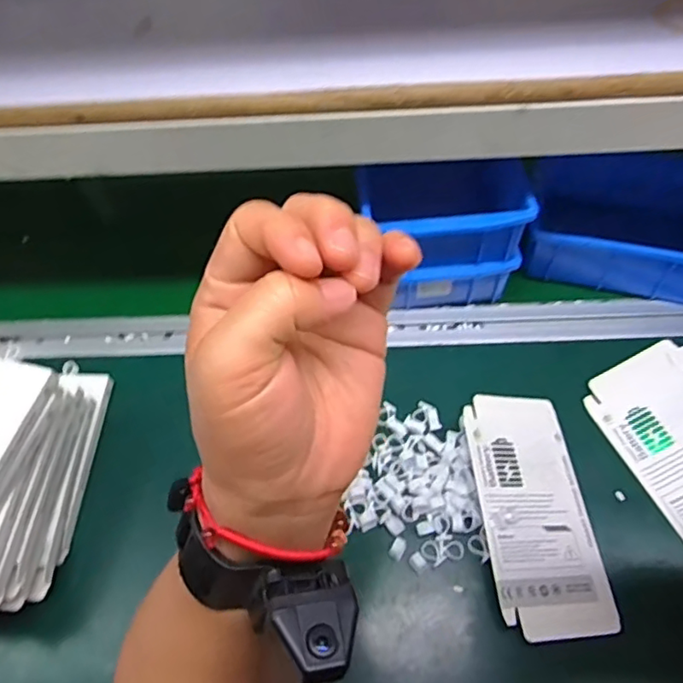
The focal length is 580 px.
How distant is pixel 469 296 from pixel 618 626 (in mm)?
280

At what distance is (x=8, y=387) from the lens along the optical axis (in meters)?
0.384

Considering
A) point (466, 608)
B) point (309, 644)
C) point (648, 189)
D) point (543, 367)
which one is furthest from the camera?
point (648, 189)

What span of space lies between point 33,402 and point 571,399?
40.6cm

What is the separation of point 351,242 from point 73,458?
35.2 centimetres

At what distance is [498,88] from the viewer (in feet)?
1.154

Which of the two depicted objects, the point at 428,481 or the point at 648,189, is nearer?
the point at 428,481

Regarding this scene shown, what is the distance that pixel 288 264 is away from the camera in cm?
18.3

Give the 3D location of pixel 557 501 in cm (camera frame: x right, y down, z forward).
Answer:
(16.0, 11.9, 42.7)

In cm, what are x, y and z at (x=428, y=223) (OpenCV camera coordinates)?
(6.8, -9.3, 45.4)

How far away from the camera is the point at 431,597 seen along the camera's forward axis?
404 millimetres

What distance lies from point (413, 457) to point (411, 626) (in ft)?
0.382

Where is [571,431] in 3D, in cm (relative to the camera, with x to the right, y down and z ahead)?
(18.5, 7.3, 46.3)

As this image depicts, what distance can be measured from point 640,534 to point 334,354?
32.7 cm

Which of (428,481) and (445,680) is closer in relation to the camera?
(445,680)

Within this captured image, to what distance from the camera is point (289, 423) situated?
19.1 centimetres

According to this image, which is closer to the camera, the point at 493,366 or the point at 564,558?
the point at 564,558

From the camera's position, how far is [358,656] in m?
0.506

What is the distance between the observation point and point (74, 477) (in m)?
0.446

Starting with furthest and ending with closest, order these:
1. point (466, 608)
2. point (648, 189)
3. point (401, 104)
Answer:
point (648, 189) > point (466, 608) > point (401, 104)

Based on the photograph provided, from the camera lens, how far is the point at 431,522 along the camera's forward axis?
42.9cm

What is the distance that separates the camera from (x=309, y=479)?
20.7 cm

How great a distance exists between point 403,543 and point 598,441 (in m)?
0.181
